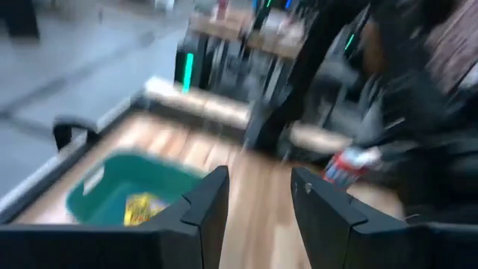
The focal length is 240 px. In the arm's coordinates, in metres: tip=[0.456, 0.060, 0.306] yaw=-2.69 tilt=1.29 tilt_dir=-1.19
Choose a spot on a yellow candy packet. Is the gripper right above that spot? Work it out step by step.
Yellow candy packet: at (145, 205)
Spot straight below the gripper: below the image
Gap right in the image ≈ -0.110 m
Gap up in the image ≈ 0.177 m
Image right, in the arm's axes = (cos(yaw), sin(yaw)) = (cos(-2.69), sin(-2.69)) = (-0.900, -0.436)
Image up, in the arm's axes = (-sin(yaw), cos(yaw)) = (0.436, -0.900)
Move = gap right × image right + gap up × image up = -0.110 × (-0.900, -0.436) + 0.177 × (0.436, -0.900) = (0.176, -0.111) m
Target = tip + move = (0.456, 0.060) + (0.176, -0.111) = (0.632, -0.051) m
Length of the move = √(0.176² + (-0.111)²) = 0.208 m
Lined up (within 0.02 m)? 0.208 ≥ 0.02, so no
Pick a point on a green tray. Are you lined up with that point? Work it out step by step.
Green tray: at (131, 172)
Spot straight below the gripper: below the image
Gap right in the image ≈ -0.155 m
Gap up in the image ≈ 0.244 m
Image right, in the arm's axes = (cos(yaw), sin(yaw)) = (cos(-2.69), sin(-2.69)) = (-0.900, -0.436)
Image up, in the arm's axes = (-sin(yaw), cos(yaw)) = (0.436, -0.900)
Move = gap right × image right + gap up × image up = -0.155 × (-0.900, -0.436) + 0.244 × (0.436, -0.900) = (0.246, -0.152) m
Target = tip + move = (0.456, 0.060) + (0.246, -0.152) = (0.702, -0.092) m
Length of the move = √(0.246² + (-0.152)²) = 0.289 m
Lined up (within 0.02 m)? 0.289 ≥ 0.02, so no
